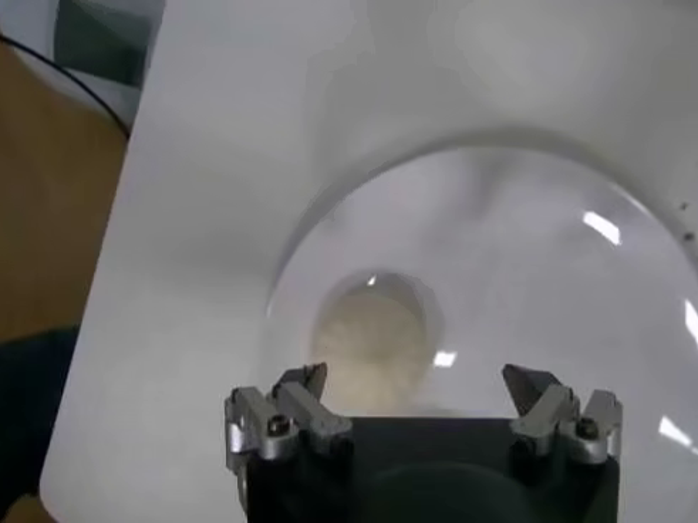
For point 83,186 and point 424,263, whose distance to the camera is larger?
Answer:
point 83,186
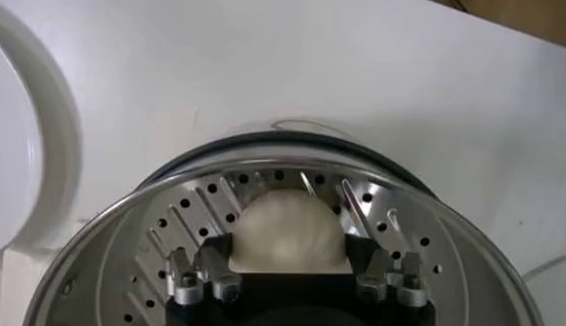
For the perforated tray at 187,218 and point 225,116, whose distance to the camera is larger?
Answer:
point 225,116
